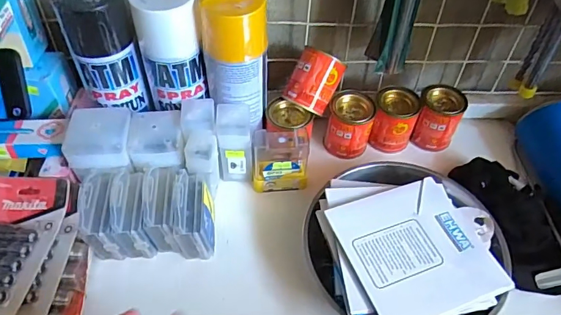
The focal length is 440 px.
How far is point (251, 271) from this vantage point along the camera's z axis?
455mm

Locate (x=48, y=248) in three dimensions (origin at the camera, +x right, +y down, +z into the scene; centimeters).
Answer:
(-21.2, 8.3, 39.8)

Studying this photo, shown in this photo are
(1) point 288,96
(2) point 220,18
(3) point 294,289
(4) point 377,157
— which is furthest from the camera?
(4) point 377,157

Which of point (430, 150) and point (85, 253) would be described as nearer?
point (85, 253)

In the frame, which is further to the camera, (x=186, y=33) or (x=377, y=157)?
(x=377, y=157)

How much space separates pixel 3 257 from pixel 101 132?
142 mm

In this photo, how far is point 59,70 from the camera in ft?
1.624

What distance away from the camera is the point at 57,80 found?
0.489 metres

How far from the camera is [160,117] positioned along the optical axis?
46.7 centimetres

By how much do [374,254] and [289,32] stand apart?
0.987 ft

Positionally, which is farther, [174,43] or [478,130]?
[478,130]

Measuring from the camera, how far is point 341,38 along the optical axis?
56.4 cm

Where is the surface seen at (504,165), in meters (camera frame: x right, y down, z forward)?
(0.290, 0.010, 0.564)

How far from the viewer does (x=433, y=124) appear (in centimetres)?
53.4

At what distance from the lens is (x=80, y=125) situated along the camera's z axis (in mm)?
445

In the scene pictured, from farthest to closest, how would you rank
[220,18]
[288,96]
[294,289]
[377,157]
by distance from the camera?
[377,157], [288,96], [294,289], [220,18]

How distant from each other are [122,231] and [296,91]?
0.243 metres

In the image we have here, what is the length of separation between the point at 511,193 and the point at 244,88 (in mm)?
315

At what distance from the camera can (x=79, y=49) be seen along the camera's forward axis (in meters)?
0.428

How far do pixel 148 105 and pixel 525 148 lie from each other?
18.38 inches

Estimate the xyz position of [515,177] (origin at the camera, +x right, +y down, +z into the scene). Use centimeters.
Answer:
(28.4, 2.5, 52.7)

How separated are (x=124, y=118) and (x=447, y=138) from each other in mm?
386

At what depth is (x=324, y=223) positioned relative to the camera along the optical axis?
42.6cm
